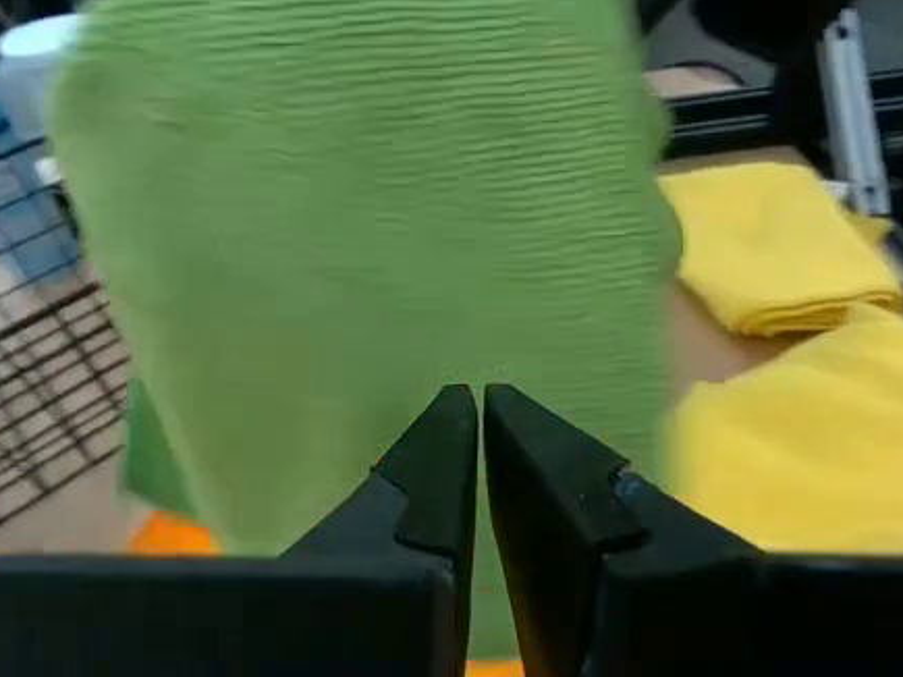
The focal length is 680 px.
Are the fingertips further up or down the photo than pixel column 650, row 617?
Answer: up
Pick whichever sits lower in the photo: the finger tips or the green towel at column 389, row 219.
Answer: the finger tips
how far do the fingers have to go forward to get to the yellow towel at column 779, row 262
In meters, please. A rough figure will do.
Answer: 0.29
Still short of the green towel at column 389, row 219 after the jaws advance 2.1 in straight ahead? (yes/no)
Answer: no
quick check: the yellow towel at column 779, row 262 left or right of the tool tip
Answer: right
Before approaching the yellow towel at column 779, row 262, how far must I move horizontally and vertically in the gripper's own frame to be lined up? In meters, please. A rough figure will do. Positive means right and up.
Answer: [0.21, -0.05]
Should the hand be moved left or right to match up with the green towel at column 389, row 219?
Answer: left
